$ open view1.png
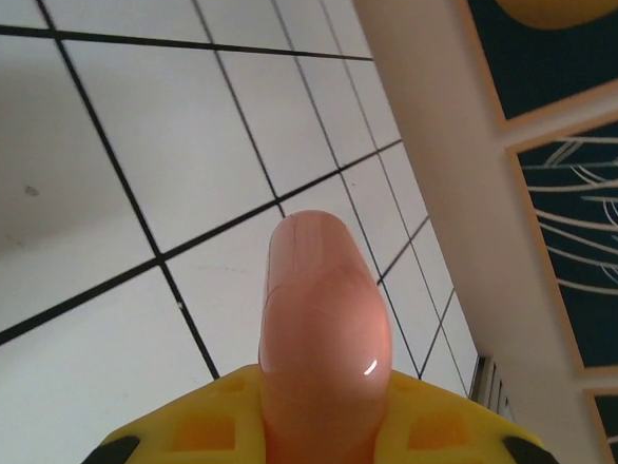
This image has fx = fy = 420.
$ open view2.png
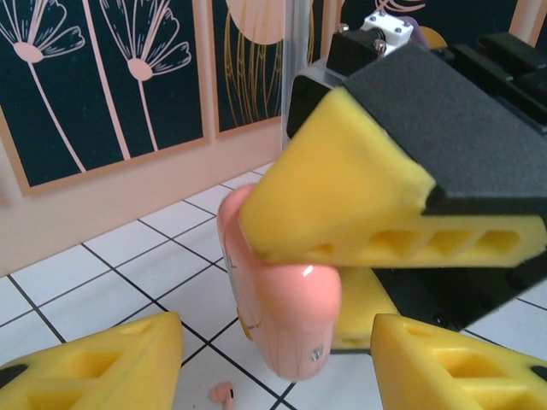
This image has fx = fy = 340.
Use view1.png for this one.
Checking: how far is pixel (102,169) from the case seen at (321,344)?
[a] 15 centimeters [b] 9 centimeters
a
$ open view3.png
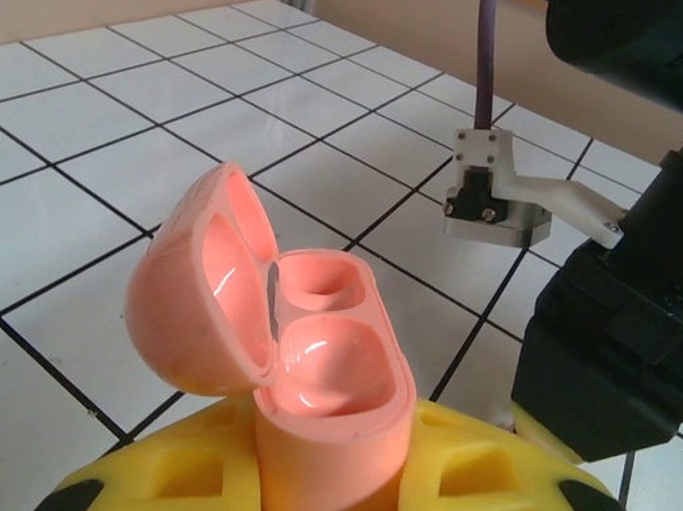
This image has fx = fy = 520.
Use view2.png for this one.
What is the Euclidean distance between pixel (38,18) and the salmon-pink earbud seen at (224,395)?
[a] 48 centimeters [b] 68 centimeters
a
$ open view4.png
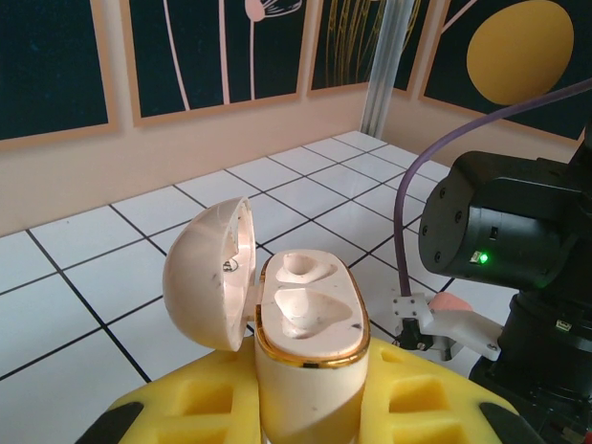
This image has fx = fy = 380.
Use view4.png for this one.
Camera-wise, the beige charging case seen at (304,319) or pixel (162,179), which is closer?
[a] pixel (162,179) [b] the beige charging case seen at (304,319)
b
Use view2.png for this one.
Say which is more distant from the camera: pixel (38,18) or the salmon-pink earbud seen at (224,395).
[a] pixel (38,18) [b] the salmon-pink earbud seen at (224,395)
a
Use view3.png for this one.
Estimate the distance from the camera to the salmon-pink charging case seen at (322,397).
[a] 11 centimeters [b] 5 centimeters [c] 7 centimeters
c
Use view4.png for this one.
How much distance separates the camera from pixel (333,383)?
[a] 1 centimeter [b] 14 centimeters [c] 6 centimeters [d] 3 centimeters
c
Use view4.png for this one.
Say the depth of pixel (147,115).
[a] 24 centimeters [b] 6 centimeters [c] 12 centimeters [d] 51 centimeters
d
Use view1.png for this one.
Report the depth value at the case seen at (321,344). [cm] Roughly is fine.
6 centimeters.
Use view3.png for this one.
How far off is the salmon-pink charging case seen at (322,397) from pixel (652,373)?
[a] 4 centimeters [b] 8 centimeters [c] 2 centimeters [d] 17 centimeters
d
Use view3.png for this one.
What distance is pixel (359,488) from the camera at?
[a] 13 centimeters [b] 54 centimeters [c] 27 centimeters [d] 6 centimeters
d
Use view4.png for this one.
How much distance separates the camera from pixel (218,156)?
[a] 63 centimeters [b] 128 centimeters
a
